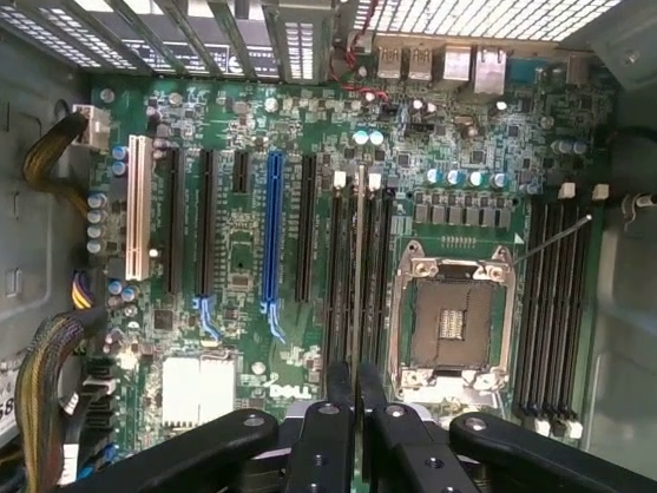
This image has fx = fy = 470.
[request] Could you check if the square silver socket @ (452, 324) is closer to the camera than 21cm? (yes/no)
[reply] no
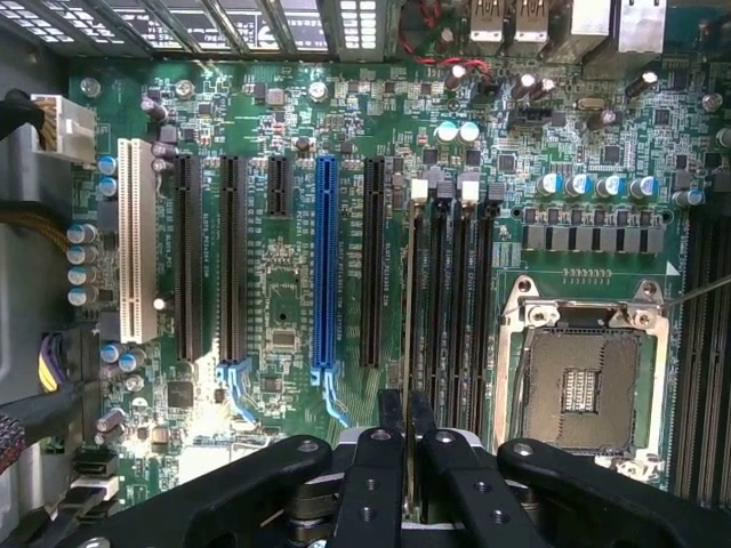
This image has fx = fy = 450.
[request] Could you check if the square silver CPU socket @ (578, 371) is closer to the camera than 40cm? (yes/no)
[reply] yes
